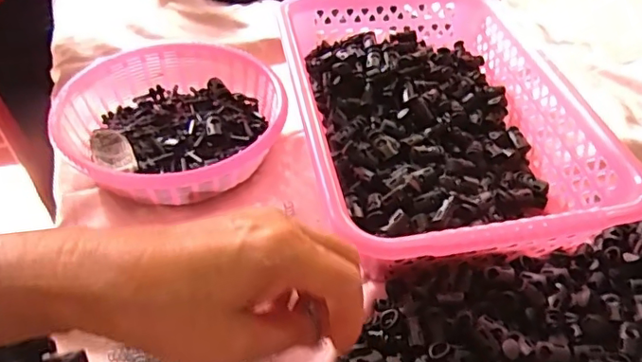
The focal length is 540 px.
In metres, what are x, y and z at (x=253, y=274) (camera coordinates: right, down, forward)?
(-0.028, 0.040, 0.237)

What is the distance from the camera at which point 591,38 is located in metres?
0.604

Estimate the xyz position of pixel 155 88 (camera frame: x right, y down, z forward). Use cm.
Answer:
(-14.7, -8.3, 49.7)

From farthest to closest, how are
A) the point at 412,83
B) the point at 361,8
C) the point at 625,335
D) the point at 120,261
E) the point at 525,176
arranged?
the point at 361,8, the point at 412,83, the point at 525,176, the point at 625,335, the point at 120,261

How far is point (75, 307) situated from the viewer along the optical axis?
22.9 centimetres

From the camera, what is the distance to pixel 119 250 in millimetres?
238

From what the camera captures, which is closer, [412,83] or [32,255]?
[32,255]

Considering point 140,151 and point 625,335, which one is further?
point 140,151

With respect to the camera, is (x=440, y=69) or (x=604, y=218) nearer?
(x=604, y=218)

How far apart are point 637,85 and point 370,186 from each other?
1.162ft

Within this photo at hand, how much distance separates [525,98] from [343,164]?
0.593 ft

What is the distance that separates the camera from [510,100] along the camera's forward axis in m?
0.469

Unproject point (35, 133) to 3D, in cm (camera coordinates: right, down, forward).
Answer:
(-37.2, -6.4, 74.4)

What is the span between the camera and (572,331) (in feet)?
1.055

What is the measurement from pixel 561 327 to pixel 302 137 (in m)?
0.250

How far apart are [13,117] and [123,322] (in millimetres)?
593

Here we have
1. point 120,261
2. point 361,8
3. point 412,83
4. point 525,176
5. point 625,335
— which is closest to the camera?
point 120,261

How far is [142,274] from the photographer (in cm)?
22.9

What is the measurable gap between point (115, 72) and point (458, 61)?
31.0cm

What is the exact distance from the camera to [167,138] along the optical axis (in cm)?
44.8

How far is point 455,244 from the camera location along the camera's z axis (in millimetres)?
300

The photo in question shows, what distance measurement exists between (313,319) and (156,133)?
0.233 metres

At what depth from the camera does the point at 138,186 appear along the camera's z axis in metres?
0.372
